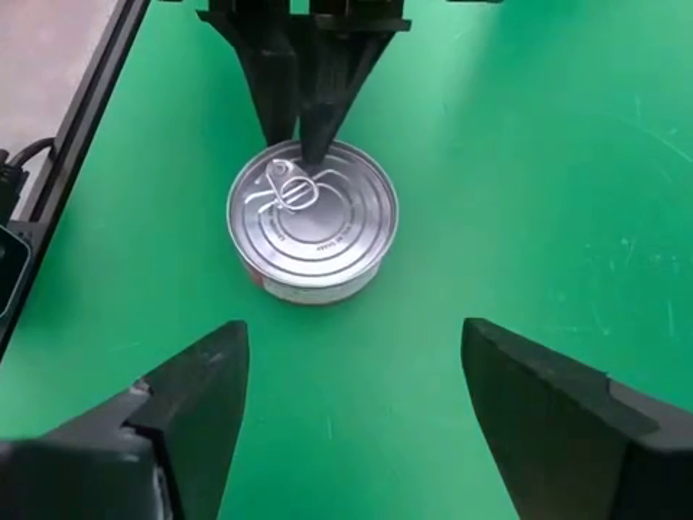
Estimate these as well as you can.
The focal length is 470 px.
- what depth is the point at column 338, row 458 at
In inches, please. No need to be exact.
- About 9 in
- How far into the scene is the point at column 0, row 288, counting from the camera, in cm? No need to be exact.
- About 21 cm
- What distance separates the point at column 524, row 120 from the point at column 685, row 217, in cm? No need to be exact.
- About 11 cm
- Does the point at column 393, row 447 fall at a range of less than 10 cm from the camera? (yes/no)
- No
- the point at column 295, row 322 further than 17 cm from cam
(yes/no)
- Yes
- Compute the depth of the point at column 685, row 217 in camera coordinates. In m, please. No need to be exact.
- About 0.28 m
